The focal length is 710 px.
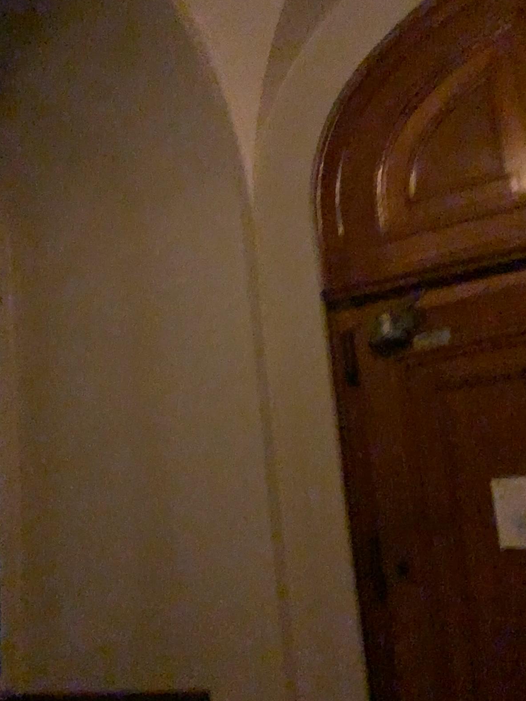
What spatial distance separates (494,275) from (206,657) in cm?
228

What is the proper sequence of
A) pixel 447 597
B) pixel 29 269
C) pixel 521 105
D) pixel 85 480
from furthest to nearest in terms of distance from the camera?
pixel 29 269
pixel 85 480
pixel 521 105
pixel 447 597

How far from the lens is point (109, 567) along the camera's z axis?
3685 mm

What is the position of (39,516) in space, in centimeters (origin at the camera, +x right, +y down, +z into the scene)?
(-121, 90, 383)

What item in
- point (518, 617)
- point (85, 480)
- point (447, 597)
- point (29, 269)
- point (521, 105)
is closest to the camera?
point (518, 617)

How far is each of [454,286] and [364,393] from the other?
690mm

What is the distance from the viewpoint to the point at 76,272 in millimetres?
4051

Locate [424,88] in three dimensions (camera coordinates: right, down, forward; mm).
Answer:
(830, -1345, 3683)

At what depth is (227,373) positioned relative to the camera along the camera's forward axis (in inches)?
144

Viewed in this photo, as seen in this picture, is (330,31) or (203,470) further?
(330,31)

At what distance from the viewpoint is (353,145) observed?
150 inches

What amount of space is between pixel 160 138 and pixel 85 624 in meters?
2.61

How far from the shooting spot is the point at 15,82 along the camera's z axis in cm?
383

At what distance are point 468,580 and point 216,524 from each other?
1221 mm

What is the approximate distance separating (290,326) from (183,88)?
1385 mm

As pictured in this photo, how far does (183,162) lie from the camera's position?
3889mm

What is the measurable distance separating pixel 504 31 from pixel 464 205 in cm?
88

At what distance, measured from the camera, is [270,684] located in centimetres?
333

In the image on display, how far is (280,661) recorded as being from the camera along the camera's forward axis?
337cm

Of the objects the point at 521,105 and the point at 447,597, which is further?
the point at 521,105

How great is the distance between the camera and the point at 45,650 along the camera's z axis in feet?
12.1

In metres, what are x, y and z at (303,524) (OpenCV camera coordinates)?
(0.20, 0.87, 3.54)
